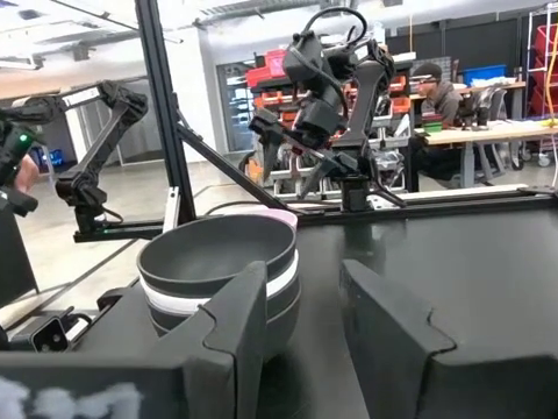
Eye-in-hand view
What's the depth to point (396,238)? 0.665 m
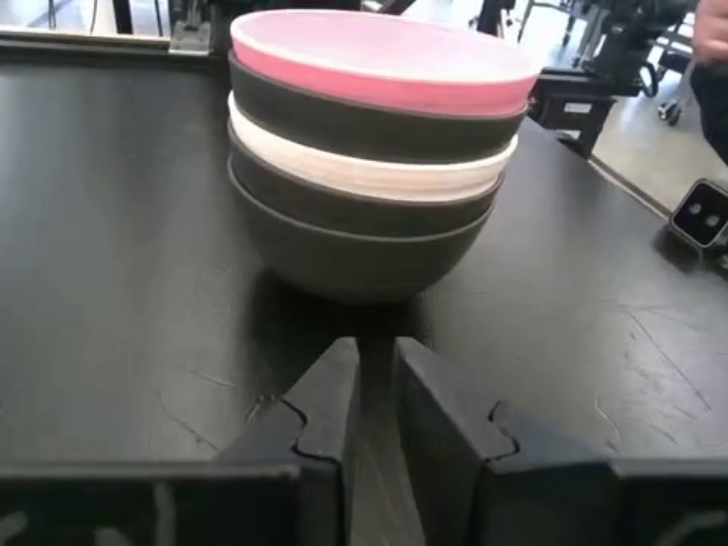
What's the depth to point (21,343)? 0.236 m
